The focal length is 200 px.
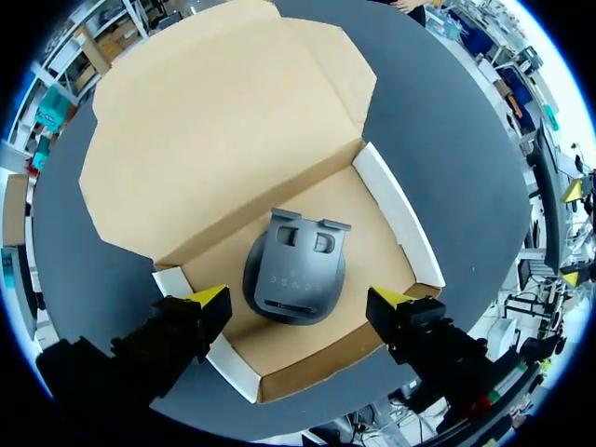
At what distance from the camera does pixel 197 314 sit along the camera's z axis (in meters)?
0.070

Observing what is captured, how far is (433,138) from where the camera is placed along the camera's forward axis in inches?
7.32

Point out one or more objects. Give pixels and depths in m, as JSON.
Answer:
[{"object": "stand", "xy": [295, 269], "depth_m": 0.139}, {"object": "box floor", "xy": [372, 243], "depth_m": 0.165}]

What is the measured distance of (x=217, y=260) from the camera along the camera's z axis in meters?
0.155

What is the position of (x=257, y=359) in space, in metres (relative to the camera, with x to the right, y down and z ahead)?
(-0.039, 0.132, 0.146)

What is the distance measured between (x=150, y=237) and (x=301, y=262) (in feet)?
0.366

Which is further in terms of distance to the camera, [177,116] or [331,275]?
[331,275]

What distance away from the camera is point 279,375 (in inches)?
5.50

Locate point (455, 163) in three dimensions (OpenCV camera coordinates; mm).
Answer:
(199, -71, 185)

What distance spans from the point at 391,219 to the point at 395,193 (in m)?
0.033

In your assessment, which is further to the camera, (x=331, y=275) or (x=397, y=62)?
(x=397, y=62)

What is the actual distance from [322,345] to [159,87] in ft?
0.827

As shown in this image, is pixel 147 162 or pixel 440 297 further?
pixel 440 297

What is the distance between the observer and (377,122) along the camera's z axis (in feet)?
0.594

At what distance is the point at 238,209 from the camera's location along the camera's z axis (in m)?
0.126

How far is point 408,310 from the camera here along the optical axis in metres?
0.063

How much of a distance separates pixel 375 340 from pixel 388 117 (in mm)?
222

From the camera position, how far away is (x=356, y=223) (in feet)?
0.543
